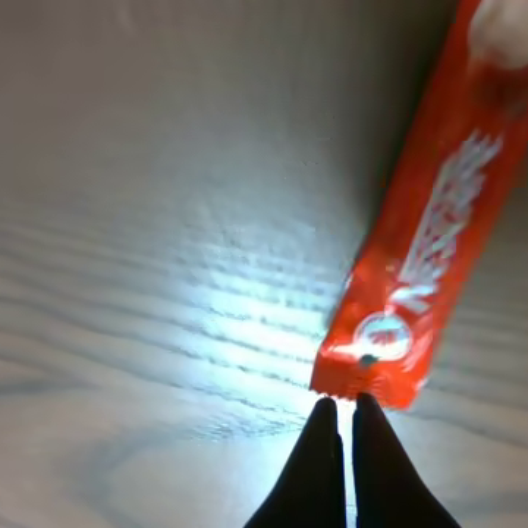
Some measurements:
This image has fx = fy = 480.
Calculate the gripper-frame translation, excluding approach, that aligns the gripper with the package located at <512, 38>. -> right by 4.1 centimetres, up by 7.3 centimetres
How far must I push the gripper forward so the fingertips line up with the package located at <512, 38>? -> ~4.8 centimetres
